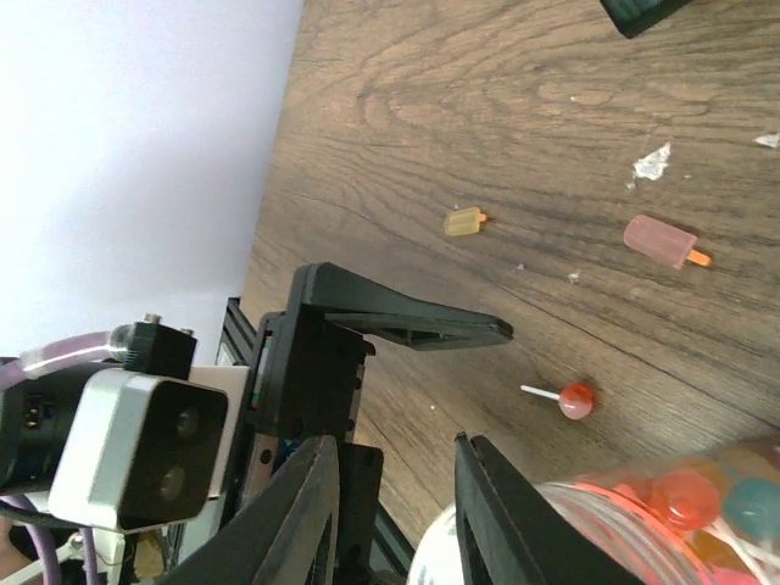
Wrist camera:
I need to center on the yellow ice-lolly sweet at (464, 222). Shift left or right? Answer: Right
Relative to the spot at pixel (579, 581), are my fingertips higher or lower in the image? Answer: Higher
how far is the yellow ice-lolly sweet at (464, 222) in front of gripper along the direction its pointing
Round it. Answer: About 21 cm
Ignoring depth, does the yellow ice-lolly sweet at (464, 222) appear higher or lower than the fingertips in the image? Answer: Higher
